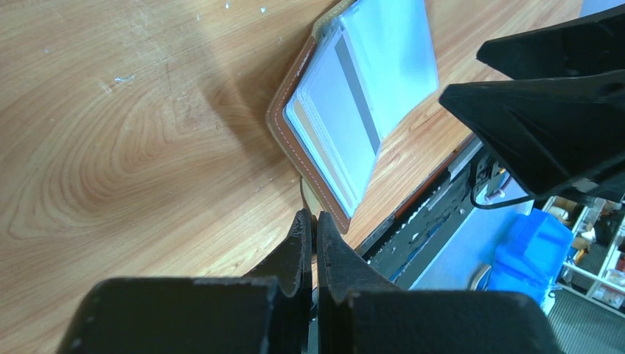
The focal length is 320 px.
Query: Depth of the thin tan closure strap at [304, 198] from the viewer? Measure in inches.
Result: 8.1 in
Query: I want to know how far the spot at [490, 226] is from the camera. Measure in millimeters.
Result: 601 mm
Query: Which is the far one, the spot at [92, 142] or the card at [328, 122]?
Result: The card at [328, 122]
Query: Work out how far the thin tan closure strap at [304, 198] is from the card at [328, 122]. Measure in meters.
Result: 0.061 m
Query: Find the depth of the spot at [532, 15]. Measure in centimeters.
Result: 38.0 cm
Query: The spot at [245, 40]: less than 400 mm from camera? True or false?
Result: True
